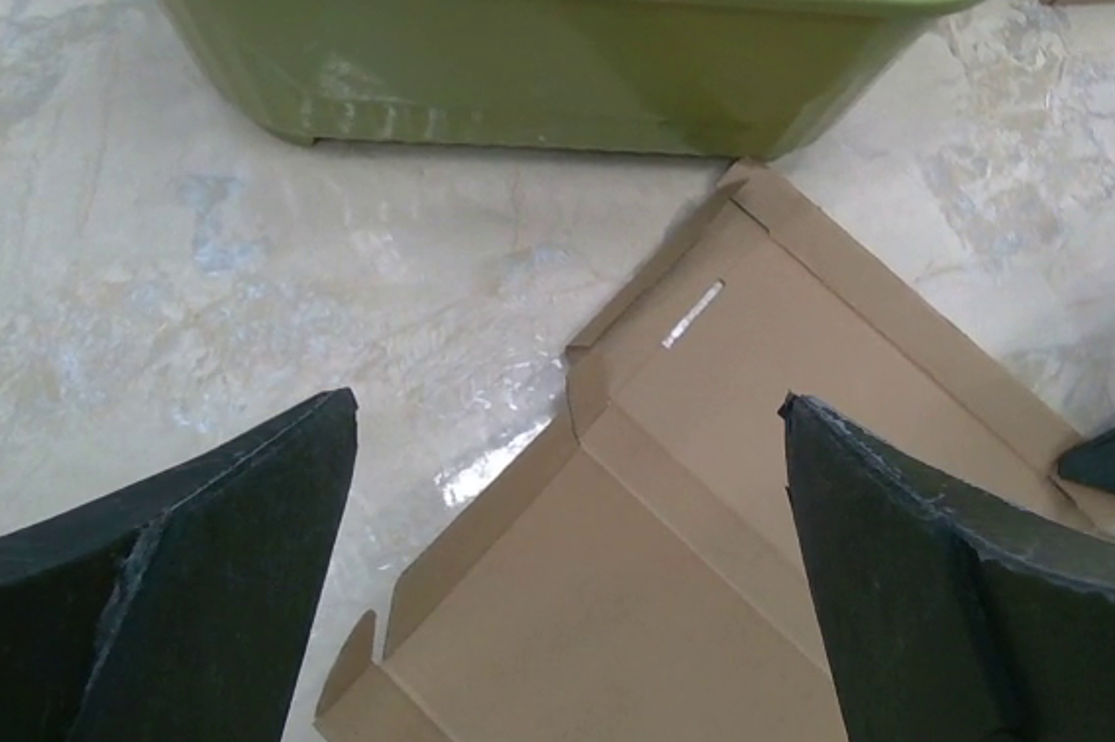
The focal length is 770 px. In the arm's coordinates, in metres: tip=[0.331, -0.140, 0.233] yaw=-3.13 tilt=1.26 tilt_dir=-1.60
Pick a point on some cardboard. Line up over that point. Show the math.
Cardboard: pixel (617, 599)
Going straight down, the gripper lands at: (517, 528)
Error right in the picture ≈ 0.047 m
Error up in the picture ≈ -0.030 m
Picture right, in the arm's axes = (cos(yaw), sin(yaw)) = (cos(-3.13), sin(-3.13)) = (-1.000, -0.012)
Picture up, in the arm's axes = (-sin(yaw), cos(yaw)) = (0.012, -1.000)
Move = error right × picture right + error up × picture up = 0.047 × (-1.000, -0.012) + (-0.030) × (0.012, -1.000) = (-0.047, 0.029) m
New position = tip + move = (0.331, -0.140) + (-0.047, 0.029) = (0.284, -0.111) m
Distance to move = √((-0.047)² + 0.029²) = 0.055 m
Lined up to begin with (within 0.02 m)? 0.055 ≥ 0.02, so no
